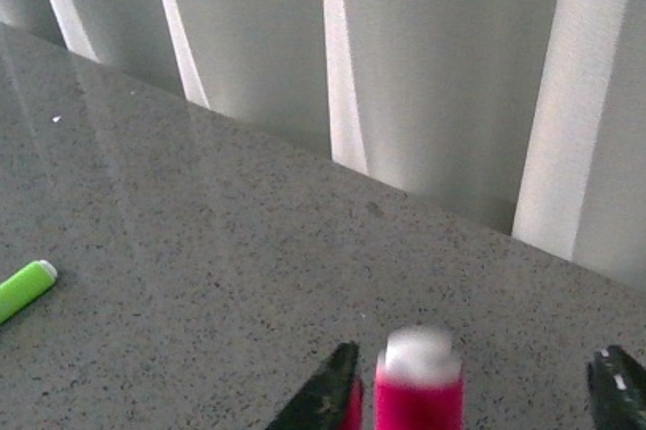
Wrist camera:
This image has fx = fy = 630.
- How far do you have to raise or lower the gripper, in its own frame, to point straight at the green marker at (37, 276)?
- 12.2 cm down
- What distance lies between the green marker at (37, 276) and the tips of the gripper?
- ~31.0 cm
